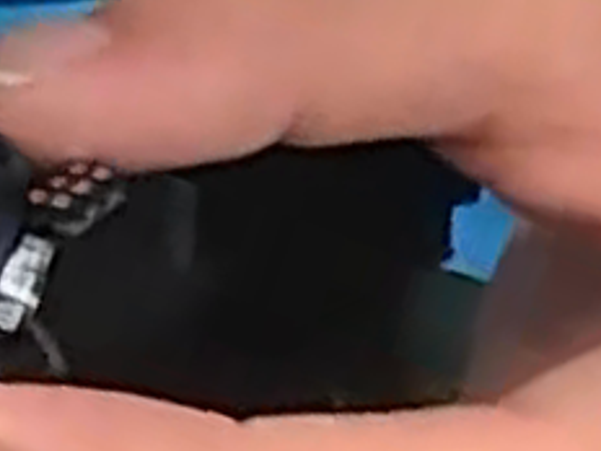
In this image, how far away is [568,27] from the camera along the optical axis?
0.562 ft

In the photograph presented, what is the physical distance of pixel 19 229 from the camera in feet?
0.473

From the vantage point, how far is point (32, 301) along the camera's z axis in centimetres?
14.3

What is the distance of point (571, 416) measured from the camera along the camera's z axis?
13.4 cm

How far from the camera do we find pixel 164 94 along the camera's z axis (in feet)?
0.497

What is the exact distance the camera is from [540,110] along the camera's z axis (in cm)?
17.3

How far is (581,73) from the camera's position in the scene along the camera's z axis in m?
0.171
